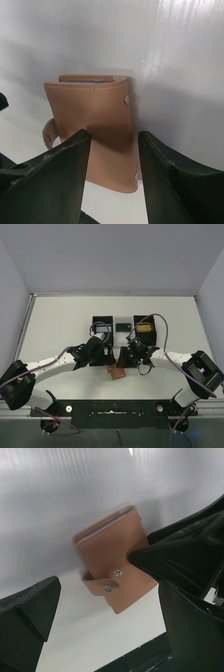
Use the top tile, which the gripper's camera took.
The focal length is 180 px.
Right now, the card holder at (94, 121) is 1.9 centimeters from the gripper tips.
